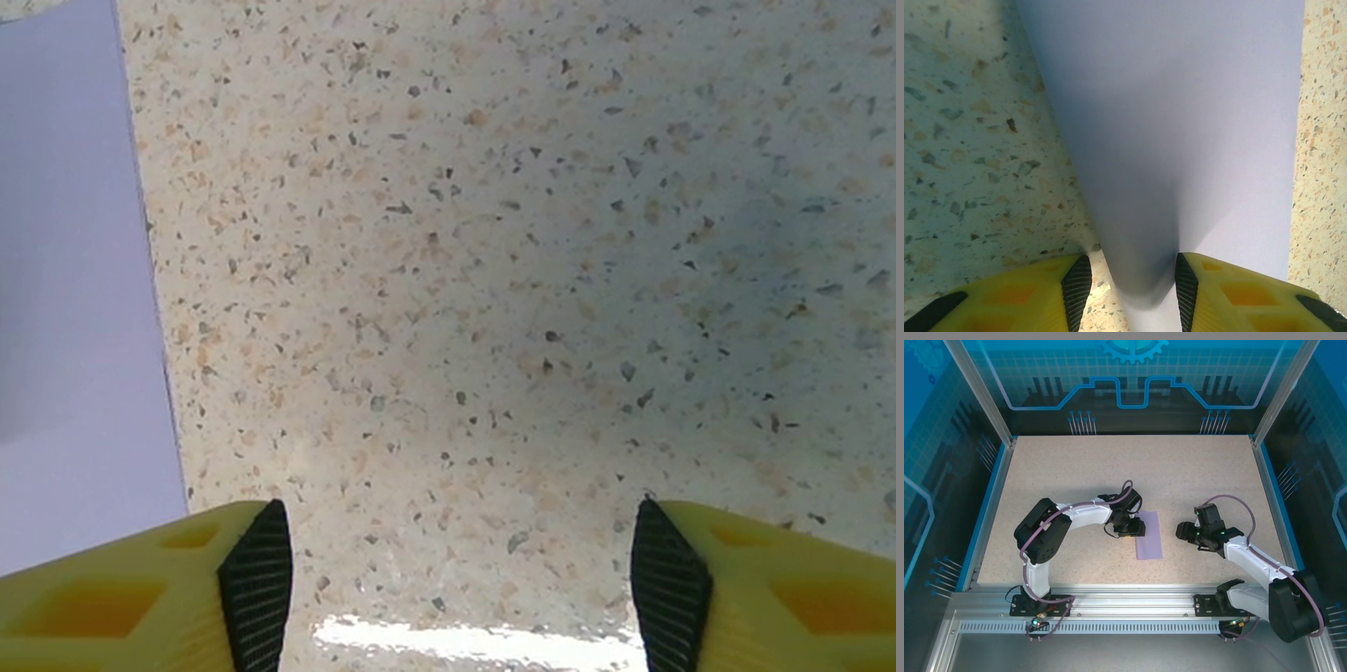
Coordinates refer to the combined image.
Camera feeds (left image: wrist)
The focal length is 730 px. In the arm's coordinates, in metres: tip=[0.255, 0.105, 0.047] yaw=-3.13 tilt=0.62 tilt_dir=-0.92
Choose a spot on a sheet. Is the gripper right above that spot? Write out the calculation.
Sheet: at (28, 277)
Where the gripper would land: (549, 464)
Offset right in the image ≈ -0.135 m
Offset up in the image ≈ 0.036 m
Image right, in the arm's axes = (cos(yaw), sin(yaw)) = (cos(-3.13), sin(-3.13)) = (-1.000, -0.012)
Image up, in the arm's axes = (-sin(yaw), cos(yaw)) = (0.012, -1.000)
Move = offset right × image right + offset up × image up = -0.135 × (-1.000, -0.012) + 0.036 × (0.012, -1.000) = (0.135, -0.034) m
Target = tip + move = (0.255, 0.105) + (0.135, -0.034) = (0.390, 0.071) m
Length of the move = √(0.135² + (-0.034)²) = 0.139 m
Lined up (within 0.02 m)? 0.139 ≥ 0.02, so no
